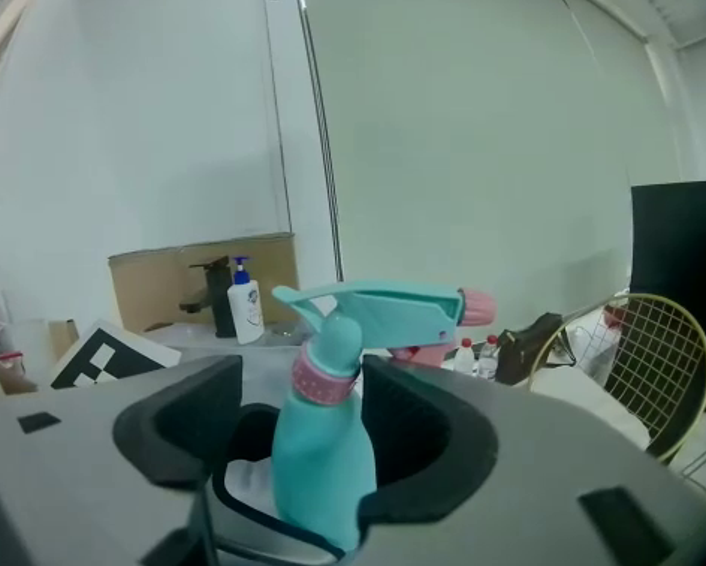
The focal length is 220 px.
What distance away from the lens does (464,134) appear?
67.1 centimetres

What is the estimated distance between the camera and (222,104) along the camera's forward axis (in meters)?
0.404

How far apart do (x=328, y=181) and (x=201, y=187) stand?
1.085 feet

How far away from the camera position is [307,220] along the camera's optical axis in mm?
484

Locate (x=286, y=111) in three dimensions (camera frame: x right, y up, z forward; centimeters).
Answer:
(-14.0, 39.4, 41.4)

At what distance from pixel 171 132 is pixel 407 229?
0.775 metres

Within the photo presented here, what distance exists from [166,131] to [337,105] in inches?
21.04

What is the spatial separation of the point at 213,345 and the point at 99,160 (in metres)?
0.722

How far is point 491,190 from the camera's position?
0.734 metres

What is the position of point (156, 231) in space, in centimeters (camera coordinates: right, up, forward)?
(-53.1, 12.5, 46.0)

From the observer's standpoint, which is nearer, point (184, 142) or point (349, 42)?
point (184, 142)

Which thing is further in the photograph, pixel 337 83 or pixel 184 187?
pixel 337 83

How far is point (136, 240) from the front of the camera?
457mm

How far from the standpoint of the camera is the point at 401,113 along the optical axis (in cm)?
62.8

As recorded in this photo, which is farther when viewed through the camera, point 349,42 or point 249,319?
point 349,42

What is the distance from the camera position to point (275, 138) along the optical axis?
1.459 feet

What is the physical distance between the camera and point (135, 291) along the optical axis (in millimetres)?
479

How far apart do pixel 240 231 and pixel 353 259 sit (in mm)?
372

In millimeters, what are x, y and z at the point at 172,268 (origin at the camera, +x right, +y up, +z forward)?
(-462, 22, 472)

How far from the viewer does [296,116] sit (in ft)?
1.377

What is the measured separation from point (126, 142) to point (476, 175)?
1.155 m
